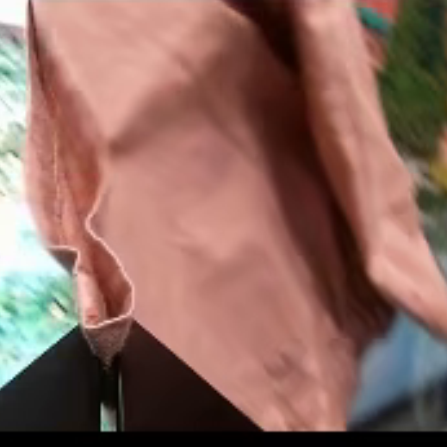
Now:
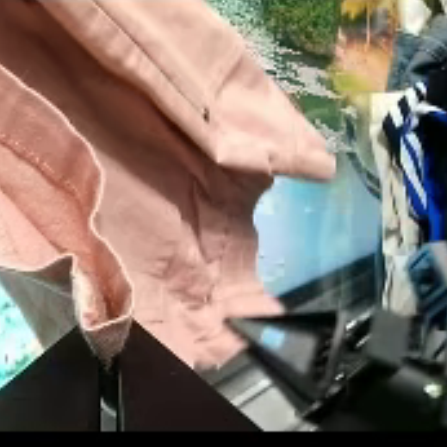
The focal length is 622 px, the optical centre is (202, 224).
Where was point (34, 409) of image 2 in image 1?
on the gripper
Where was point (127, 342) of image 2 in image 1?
on the gripper
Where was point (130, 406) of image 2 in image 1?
on the gripper
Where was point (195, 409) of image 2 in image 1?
on the gripper
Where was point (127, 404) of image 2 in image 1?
on the gripper
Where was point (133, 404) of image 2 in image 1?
on the gripper
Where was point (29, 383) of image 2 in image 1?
on the gripper
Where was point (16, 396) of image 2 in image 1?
on the gripper
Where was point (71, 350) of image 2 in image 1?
on the gripper
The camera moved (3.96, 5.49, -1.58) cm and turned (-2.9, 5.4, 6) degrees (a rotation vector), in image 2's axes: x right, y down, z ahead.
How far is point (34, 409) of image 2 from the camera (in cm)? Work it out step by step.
Same point in image 1: it moves with the camera, so can't triangulate
Depth by eye ≈ 10.6 cm
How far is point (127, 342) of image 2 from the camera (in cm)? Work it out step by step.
Same point in image 1: it moves with the camera, so can't triangulate
Depth by eye ≈ 13.7 cm
